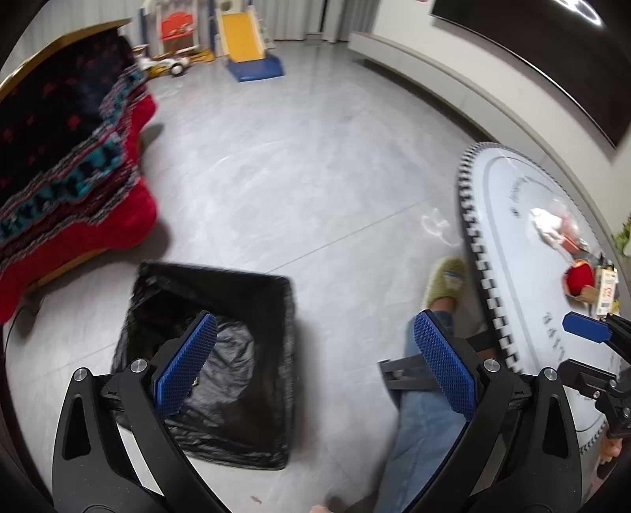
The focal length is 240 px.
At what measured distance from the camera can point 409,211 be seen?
83.0 cm

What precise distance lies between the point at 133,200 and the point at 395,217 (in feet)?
2.608

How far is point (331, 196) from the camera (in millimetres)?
816

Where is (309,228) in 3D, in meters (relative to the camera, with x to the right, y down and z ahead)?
(-0.020, -0.073, 0.736)

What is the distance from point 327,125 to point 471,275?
104.5 cm

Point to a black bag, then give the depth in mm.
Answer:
(221, 355), 495 mm

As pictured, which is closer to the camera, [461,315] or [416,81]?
[461,315]

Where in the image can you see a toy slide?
(248, 43)

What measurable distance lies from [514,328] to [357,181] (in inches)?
30.04

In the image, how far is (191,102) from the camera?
1110mm

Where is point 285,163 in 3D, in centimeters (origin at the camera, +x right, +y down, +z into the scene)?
(-11.5, -33.5, 87.3)

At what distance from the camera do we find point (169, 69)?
136.8 cm

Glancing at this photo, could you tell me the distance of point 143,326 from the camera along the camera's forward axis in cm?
37.5

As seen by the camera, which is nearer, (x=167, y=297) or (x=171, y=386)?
(x=171, y=386)

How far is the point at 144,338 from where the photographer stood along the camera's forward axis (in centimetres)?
37.1

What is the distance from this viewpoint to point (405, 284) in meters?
0.679

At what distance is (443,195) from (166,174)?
1134mm

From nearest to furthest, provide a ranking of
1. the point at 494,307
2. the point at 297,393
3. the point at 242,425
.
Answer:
1. the point at 494,307
2. the point at 242,425
3. the point at 297,393

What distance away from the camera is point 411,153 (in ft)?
3.414
